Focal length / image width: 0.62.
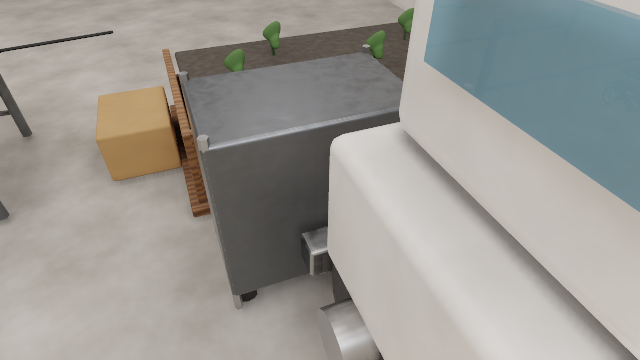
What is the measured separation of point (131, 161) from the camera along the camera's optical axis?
2.601m

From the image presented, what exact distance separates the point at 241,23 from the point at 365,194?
4.532 meters

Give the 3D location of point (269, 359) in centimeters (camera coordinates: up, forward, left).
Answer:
(-78.2, 174.5, 22.0)

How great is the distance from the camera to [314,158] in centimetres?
152.7

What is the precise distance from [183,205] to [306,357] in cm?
124.3

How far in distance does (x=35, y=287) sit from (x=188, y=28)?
12.261 ft

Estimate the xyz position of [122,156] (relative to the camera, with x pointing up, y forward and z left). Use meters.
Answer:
(0.150, 2.557, 1.261)

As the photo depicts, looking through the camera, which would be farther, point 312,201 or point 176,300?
point 176,300

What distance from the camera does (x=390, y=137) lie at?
129.1 cm

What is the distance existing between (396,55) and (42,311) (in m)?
2.634

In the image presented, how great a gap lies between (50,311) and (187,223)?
774 millimetres

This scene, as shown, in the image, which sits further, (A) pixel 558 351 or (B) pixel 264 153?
(B) pixel 264 153

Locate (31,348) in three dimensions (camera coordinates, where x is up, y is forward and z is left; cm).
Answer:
(-74.7, 177.6, 128.0)

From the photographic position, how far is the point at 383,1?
5.793m

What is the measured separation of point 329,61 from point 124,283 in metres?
1.511

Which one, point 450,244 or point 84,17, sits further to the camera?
point 84,17

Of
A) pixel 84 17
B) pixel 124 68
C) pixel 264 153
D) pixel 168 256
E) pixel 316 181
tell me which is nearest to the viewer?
pixel 264 153

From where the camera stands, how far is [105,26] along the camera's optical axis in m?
4.922

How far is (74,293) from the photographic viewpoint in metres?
1.995

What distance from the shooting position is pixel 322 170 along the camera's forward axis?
5.185 ft

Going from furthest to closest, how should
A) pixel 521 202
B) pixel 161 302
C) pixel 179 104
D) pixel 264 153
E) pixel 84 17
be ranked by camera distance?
pixel 84 17 → pixel 179 104 → pixel 161 302 → pixel 264 153 → pixel 521 202

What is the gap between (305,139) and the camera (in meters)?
1.456

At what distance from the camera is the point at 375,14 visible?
210.32 inches
